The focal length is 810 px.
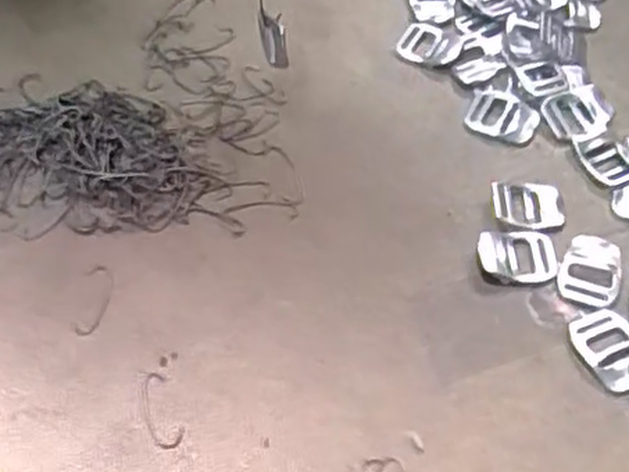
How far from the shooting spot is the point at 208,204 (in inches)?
16.82

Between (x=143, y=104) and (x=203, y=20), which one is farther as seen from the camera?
(x=203, y=20)

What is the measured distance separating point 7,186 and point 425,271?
0.226 meters

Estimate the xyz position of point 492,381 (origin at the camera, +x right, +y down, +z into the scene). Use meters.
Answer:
(0.081, 0.066, 0.371)

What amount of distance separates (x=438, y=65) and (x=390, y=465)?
0.811 ft

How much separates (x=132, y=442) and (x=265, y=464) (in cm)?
5.9

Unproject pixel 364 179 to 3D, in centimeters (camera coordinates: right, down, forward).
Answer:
(2.7, -3.1, 43.7)

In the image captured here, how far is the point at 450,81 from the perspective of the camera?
0.483 m

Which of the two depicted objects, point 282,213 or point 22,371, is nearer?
point 22,371

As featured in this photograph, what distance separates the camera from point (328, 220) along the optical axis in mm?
420

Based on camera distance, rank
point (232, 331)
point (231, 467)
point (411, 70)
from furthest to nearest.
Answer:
point (411, 70), point (232, 331), point (231, 467)

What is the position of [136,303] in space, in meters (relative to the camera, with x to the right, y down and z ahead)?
(-0.087, 0.033, 0.395)

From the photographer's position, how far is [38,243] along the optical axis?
41.6 centimetres

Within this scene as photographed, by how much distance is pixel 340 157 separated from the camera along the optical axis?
448 millimetres

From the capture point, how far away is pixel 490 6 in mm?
506

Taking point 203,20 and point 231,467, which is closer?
point 231,467

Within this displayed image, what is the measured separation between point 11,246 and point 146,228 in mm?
69

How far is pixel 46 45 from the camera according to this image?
49.8cm

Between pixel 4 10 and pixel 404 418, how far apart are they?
0.366 meters

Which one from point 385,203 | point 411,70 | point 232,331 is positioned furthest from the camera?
point 411,70

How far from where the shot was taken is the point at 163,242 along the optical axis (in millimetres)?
418

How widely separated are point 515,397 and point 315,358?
9.2 cm

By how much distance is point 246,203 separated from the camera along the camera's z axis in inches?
16.88
